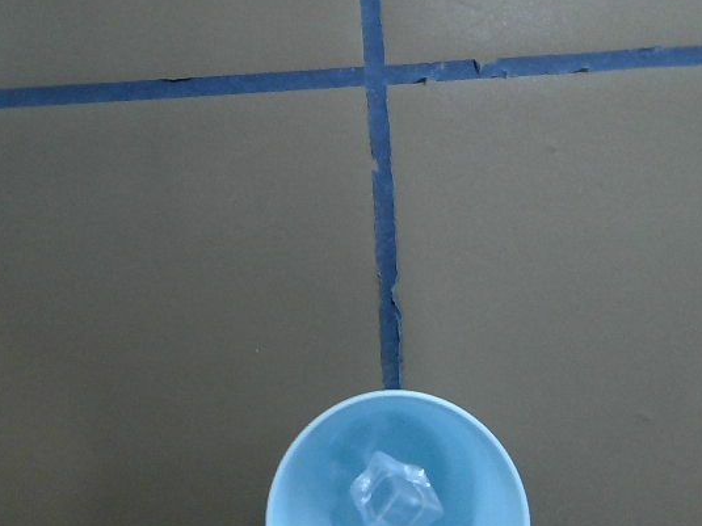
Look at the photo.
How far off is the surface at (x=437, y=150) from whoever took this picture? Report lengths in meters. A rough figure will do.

Approximately 0.28 meters

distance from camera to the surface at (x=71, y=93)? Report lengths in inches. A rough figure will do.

Approximately 11 inches

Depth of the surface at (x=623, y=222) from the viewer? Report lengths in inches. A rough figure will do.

Approximately 11 inches

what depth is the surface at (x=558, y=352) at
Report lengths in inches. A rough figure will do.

Approximately 10 inches

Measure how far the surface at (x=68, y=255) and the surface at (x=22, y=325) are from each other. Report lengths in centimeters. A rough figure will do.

Approximately 4 centimeters

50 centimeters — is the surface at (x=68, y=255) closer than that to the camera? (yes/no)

Yes

